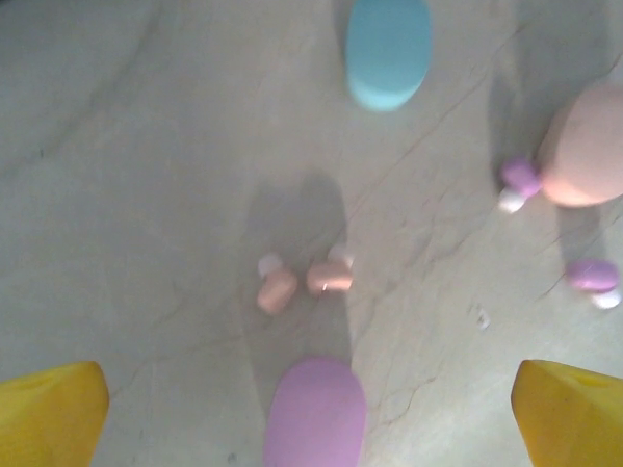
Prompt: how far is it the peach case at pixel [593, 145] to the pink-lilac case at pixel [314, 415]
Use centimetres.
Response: The pink-lilac case at pixel [314, 415] lies at a distance from the peach case at pixel [593, 145] of about 17.5 centimetres.

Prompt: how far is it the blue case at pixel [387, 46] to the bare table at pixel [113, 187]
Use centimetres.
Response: The bare table at pixel [113, 187] lies at a distance from the blue case at pixel [387, 46] of about 15.1 centimetres.

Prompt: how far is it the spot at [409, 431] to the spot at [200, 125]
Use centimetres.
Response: The spot at [200, 125] lies at a distance from the spot at [409, 431] of about 18.3 centimetres.

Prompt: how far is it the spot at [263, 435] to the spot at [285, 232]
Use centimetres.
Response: The spot at [285, 232] lies at a distance from the spot at [263, 435] of about 9.7 centimetres.

